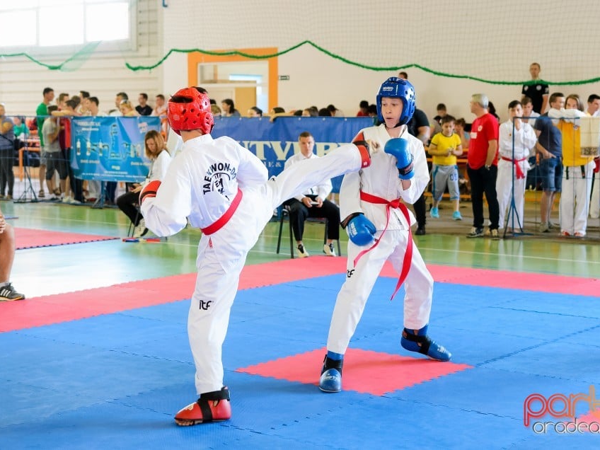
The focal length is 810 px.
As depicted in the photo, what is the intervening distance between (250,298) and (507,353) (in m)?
2.50

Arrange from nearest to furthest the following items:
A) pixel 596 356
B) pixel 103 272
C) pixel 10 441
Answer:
pixel 10 441 < pixel 596 356 < pixel 103 272

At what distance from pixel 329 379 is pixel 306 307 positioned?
2182mm

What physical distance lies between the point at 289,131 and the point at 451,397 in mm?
7763

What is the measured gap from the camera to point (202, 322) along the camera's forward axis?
13.1 feet

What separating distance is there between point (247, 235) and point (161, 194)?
1.76ft

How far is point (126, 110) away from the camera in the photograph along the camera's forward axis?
14248mm

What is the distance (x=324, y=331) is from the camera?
5.82m

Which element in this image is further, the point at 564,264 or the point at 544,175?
the point at 544,175

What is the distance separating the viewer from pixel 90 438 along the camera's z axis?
3.78 metres

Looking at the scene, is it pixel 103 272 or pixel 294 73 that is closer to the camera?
pixel 103 272

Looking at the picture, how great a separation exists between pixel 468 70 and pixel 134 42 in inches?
344

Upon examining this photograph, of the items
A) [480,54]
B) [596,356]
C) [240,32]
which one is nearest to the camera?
[596,356]

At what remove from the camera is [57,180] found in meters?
18.6

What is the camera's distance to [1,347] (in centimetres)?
536

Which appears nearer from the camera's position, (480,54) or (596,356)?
(596,356)

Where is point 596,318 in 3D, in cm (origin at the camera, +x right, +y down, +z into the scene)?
(228, 72, 623)

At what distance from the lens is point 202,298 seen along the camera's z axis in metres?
4.03

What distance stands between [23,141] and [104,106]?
2864 mm

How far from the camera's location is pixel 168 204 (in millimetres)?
3759

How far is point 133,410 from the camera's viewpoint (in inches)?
164

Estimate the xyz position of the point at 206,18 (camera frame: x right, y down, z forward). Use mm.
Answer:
(-2161, -4807, 18832)

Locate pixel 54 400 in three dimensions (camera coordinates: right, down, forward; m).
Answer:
(-1.31, 0.94, 4.33)
